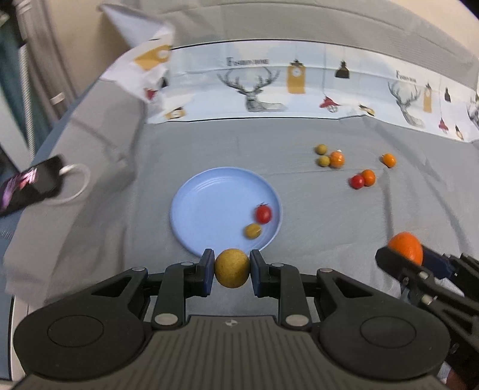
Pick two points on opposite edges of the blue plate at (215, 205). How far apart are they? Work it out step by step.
True span ≈ 19.9 cm
Edges: (170, 214), (281, 207)
Apparent span = √((281 − 170)² + (214 − 207)²) = 111 px
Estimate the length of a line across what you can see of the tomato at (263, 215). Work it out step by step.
True span ≈ 3.4 cm
Edges: (263, 204), (263, 223)
Apparent span = 223 − 204 = 19 px
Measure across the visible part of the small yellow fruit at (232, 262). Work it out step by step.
True span ≈ 2.4 cm
Edges: (232, 248), (232, 288)
Apparent span = 288 − 248 = 40 px
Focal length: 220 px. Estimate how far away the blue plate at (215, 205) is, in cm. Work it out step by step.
Depth = focal length × true span / apparent span = 220 × 19.9 / 111 = 39.4 cm
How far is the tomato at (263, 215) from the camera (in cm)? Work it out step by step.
Depth = focal length × true span / apparent span = 220 × 3.4 / 19 = 39.4 cm
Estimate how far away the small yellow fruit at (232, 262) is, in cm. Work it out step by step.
Depth = focal length × true span / apparent span = 220 × 2.4 / 40 = 13.2 cm
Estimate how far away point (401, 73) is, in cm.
54.0
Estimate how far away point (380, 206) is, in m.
0.411
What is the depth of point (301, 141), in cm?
53.1
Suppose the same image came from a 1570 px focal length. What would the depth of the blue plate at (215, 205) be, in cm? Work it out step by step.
Depth = focal length × true span / apparent span = 1570 × 19.9 / 111 = 281.5 cm
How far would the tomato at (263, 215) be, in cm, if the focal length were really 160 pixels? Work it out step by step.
Depth = focal length × true span / apparent span = 160 × 3.4 / 19 = 28.6 cm
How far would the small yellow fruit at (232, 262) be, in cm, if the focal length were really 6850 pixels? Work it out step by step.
Depth = focal length × true span / apparent span = 6850 × 2.4 / 40 = 411.0 cm
